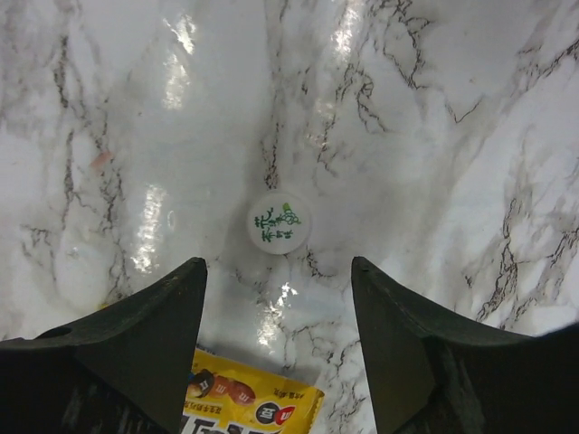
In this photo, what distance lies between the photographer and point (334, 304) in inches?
7.37

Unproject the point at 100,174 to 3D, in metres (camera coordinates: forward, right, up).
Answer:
(0.168, -0.091, 0.021)

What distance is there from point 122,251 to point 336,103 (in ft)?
0.417

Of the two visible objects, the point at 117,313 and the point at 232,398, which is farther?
the point at 232,398

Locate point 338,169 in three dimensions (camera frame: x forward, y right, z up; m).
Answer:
(0.173, 0.023, 0.024)

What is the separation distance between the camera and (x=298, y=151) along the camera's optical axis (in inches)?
6.70

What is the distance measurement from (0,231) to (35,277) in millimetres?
27

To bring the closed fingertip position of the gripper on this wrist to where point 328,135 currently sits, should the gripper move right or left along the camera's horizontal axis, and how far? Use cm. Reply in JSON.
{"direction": "right", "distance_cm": 2.4}

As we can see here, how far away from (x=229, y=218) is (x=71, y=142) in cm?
8.1

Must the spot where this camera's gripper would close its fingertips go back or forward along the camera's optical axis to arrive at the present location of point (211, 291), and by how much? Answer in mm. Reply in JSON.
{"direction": "forward", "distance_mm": 33}

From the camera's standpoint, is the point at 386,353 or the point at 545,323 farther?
the point at 545,323

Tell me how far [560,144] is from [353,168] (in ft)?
0.347

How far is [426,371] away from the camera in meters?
0.067

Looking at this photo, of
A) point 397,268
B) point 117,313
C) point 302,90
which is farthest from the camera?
point 397,268

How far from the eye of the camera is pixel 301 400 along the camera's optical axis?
0.184 m

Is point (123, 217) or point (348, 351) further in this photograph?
point (348, 351)

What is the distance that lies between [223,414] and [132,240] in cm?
9.8

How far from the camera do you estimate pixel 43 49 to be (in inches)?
6.12

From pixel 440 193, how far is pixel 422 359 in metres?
0.127

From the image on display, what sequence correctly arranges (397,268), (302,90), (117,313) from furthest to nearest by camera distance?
1. (397,268)
2. (302,90)
3. (117,313)

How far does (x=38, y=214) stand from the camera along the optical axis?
17.0 centimetres

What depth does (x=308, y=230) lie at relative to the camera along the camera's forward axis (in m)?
0.178

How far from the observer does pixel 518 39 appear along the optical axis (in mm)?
165

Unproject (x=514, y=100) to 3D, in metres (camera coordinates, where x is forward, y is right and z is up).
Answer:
(0.170, 0.108, 0.057)

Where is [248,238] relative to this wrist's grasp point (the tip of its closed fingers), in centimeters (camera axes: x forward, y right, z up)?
(2.9, -1.6, 1.0)

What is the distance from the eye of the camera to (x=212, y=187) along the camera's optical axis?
172 mm

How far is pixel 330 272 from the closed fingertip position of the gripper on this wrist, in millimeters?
44
